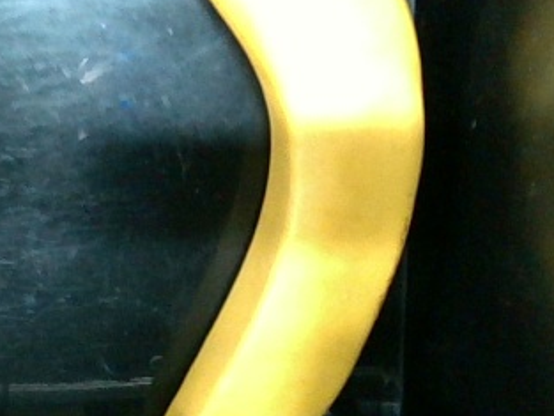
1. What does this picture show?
A close-up of a curved yellow banana against a dark, scuffed surface.
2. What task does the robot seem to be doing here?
Possibly reaching for a banana
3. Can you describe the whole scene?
A yellow banana curves from the top of the view to the bottom, with bright light washing out its upper part. Behind it on the left is a dark, bluish surface with scratches and pale marks. The area to the right is mostly black.
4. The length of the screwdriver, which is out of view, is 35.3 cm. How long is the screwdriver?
The screwdriver is 35.3 cm long.
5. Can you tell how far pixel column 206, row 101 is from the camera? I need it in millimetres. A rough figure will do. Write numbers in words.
One hundred ninety-three millimetres
